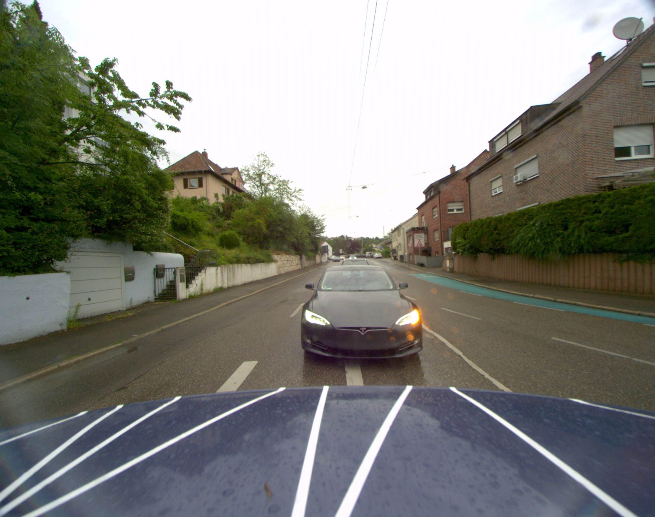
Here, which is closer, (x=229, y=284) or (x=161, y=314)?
(x=161, y=314)

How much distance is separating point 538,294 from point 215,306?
539 inches

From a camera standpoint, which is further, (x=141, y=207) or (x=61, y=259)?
(x=141, y=207)

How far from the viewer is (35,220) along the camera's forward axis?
5509 mm

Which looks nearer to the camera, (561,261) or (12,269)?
(12,269)

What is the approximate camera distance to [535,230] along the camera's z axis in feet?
38.2

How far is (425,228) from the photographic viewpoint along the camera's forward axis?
111ft

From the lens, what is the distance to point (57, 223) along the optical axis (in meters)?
5.84

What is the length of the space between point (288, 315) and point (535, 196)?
16581 mm

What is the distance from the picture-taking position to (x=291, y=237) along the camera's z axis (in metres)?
30.3

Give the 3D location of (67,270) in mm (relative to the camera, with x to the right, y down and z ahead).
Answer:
(-7824, 352, 7359)

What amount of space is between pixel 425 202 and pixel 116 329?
34.6 metres

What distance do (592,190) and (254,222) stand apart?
21311mm

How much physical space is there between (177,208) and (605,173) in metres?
22.8

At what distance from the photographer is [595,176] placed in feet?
39.1

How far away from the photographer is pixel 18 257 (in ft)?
17.6

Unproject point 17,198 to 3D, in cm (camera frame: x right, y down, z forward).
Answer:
(-654, -126, 519)

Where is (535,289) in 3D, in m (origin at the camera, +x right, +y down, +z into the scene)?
(9.88, 1.47, 11.73)

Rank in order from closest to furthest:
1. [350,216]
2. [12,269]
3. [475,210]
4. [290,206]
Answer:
[12,269] < [475,210] < [290,206] < [350,216]

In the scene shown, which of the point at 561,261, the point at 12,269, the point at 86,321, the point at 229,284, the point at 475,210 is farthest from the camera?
the point at 475,210

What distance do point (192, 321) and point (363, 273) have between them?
5.78 meters

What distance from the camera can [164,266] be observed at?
37.2 ft

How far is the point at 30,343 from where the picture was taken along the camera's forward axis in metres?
5.55
